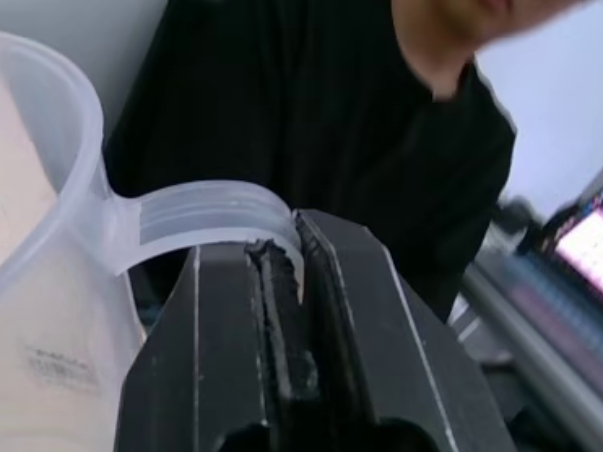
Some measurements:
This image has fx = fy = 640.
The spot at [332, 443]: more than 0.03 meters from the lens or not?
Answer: Yep
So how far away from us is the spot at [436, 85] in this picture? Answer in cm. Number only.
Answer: 83.9
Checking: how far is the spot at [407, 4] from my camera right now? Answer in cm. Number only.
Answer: 79.4
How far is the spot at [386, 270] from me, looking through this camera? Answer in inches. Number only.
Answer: 2.9
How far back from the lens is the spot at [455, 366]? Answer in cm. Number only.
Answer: 6.4
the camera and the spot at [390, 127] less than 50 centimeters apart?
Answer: Nope
